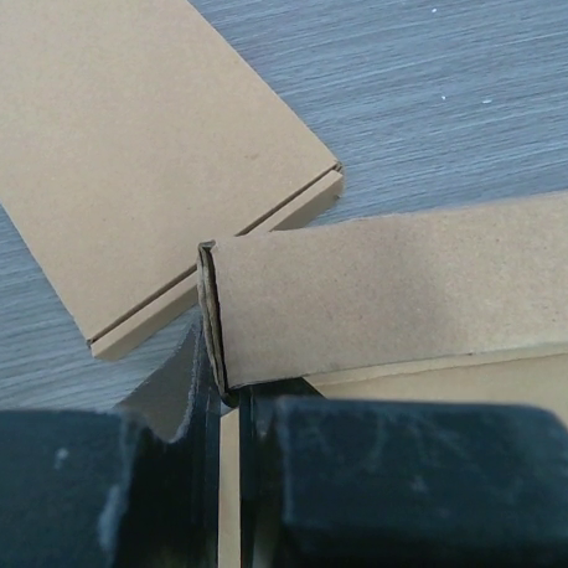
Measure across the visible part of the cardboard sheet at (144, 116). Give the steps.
Physical size ≈ 13.0 cm
Edge pixels: (2, 205), (240, 57)
Apparent size = √((240 − 2)² + (205 − 57)²) = 280 px
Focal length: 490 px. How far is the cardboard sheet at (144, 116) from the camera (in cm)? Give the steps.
Distance = focal length × physical size / apparent size = 490 × 13.0 / 280 = 22.8 cm
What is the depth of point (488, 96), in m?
0.250
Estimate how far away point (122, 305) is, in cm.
19.9
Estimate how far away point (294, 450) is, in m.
0.035
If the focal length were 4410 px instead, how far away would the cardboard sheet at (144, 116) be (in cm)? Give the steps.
Distance = focal length × physical size / apparent size = 4410 × 13.0 / 280 = 204.8 cm
